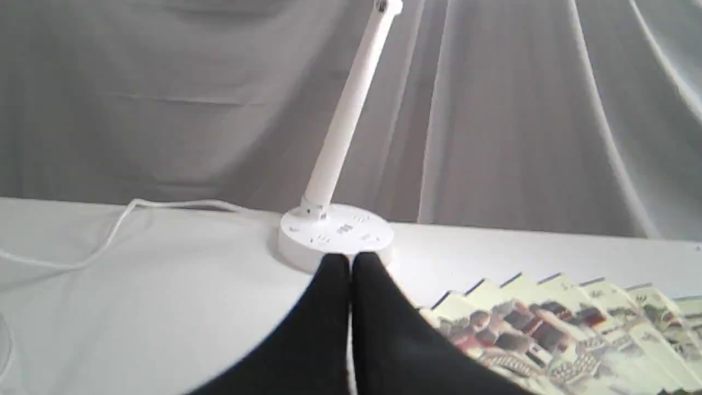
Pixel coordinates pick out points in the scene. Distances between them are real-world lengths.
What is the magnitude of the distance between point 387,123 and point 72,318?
1082 millimetres

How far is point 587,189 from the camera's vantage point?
1550mm

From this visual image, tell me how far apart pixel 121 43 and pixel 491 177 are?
3.600 feet

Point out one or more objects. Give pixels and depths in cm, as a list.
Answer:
- fan (548, 324): 52.2 cm

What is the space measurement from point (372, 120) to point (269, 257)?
0.885 metres

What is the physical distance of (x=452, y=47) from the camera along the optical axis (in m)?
1.373

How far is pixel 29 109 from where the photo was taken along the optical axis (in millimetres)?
1280

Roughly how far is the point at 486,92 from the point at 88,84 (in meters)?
1.082

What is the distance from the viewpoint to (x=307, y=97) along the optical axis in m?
1.357

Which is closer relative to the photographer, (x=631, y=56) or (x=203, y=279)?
(x=203, y=279)

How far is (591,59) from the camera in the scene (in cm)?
142.1

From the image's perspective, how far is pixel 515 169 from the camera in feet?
4.944

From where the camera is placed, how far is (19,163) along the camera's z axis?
1.338 m

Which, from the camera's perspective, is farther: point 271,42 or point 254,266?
point 271,42

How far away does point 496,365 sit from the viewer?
1.485ft

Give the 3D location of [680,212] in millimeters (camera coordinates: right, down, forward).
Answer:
(1105, 49, 1692)

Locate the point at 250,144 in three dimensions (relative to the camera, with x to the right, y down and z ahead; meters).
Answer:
(-0.283, -0.149, 1.391)

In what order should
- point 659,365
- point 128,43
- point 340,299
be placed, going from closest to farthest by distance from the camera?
point 340,299 < point 659,365 < point 128,43
